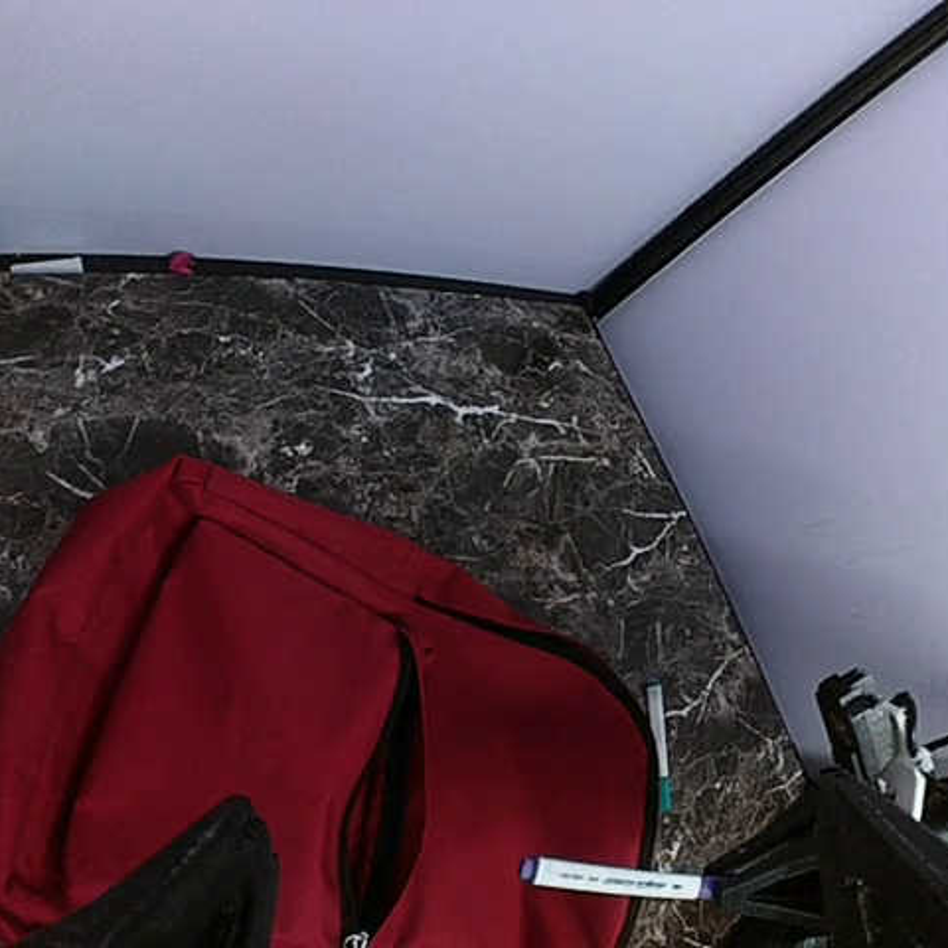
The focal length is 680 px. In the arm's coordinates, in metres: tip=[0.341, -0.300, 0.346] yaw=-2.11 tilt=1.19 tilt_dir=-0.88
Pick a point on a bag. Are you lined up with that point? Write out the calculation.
Bag: at (220, 640)
Where the gripper would land if lowered straight down: (167, 856)
Error right in the picture ≈ 0.000 m
Error up in the picture ≈ 0.121 m
Picture right, in the arm's axes = (cos(yaw), sin(yaw)) = (cos(-2.11), sin(-2.11)) = (-0.513, -0.858)
Picture up, in the arm's axes = (-sin(yaw), cos(yaw)) = (0.858, -0.513)
Move = error right * picture right + error up * picture up = 0.000 * (-0.513, -0.858) + 0.121 * (0.858, -0.513) = (0.104, -0.062) m
Goal = tip + move = (0.341, -0.300) + (0.104, -0.062) = (0.445, -0.362) m
Length of the move = sqrt(0.104^2 + (-0.062)^2) = 0.121 m
Lined up (within 0.02 m)? 0.121 >= 0.02, so no
